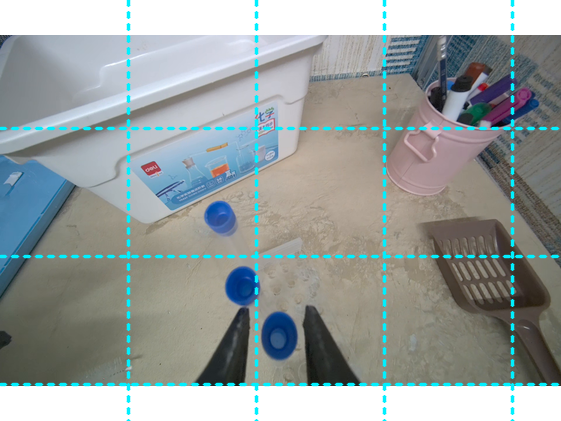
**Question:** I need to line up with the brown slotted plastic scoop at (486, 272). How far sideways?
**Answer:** 0.260 m to the right

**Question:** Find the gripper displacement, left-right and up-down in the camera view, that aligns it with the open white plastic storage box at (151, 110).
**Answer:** 0.110 m to the left / 0.081 m up

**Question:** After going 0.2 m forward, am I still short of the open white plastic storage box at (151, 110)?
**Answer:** no

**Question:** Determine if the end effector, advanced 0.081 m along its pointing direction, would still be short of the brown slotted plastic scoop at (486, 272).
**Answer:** yes

